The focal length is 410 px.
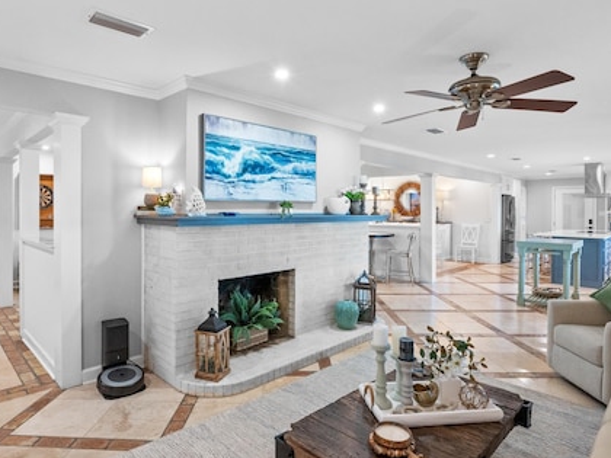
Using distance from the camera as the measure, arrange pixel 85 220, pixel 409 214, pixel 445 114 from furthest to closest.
pixel 409 214 → pixel 445 114 → pixel 85 220

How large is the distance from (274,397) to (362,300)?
6.41 feet

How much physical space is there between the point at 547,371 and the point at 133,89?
4.32m

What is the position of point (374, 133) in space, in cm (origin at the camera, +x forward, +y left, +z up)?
(561, -94, 133)

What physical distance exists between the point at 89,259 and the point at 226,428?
1.72 m

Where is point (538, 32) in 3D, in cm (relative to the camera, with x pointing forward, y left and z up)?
(252, -141, 120)

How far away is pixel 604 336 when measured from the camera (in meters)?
2.92

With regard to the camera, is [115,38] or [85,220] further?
[85,220]

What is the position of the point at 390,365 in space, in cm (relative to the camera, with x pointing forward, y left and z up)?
(368, -74, -120)

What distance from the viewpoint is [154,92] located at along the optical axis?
350 centimetres

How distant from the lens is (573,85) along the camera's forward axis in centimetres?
359

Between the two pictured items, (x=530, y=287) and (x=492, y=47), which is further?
(x=530, y=287)

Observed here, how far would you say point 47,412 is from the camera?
2.74m

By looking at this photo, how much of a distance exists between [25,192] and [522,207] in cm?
1229

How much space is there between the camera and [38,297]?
12.1ft

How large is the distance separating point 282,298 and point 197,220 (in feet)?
4.88

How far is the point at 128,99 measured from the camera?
3.39 m

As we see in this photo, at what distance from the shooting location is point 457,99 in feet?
9.75

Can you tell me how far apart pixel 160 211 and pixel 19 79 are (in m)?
1.40

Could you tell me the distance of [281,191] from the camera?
410cm

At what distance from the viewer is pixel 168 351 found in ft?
10.6

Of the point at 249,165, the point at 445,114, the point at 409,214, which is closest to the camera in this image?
the point at 249,165

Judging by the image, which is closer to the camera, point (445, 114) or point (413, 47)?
point (413, 47)
